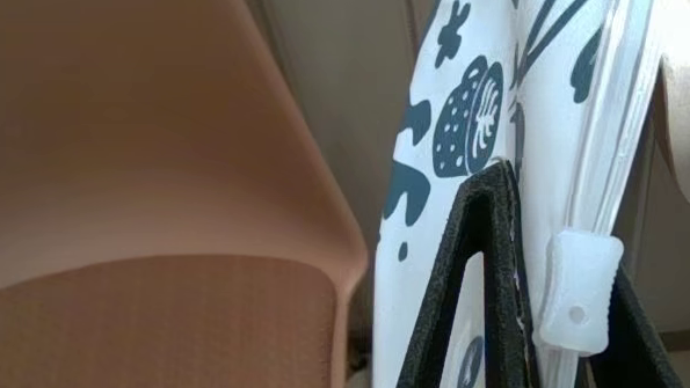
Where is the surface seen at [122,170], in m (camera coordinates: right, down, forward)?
(-0.193, -0.020, 0.698)

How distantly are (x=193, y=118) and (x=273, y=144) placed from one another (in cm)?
7.2

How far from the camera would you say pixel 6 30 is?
0.596 meters

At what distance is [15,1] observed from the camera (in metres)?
0.579

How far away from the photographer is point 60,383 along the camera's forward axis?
0.609 m

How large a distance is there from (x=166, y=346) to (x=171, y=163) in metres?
0.162

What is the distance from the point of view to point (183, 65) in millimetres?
618

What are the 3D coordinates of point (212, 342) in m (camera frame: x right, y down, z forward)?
(-0.103, 0.118, 0.615)

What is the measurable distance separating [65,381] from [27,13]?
0.278 metres

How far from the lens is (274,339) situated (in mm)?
602

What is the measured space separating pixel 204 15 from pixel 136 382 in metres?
0.283

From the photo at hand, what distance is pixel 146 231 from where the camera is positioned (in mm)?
733

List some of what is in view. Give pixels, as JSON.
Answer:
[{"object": "printed bag", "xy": [522, 19]}, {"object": "zip slider", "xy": [580, 294]}]

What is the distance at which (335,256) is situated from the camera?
25.85 inches

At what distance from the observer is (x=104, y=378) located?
60.6cm
